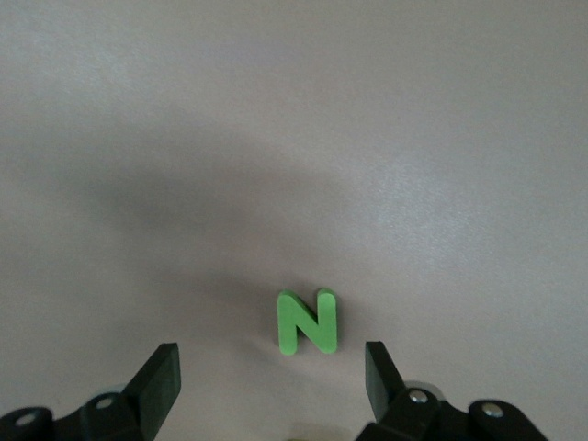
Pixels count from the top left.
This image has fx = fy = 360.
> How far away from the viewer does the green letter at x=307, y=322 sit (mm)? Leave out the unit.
178
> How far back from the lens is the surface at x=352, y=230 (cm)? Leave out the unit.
18.2
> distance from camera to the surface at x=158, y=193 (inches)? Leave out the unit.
7.1
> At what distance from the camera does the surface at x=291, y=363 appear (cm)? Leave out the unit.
18.8
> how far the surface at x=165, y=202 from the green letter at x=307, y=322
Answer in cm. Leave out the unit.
9.4
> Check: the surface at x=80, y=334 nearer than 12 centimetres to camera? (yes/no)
no
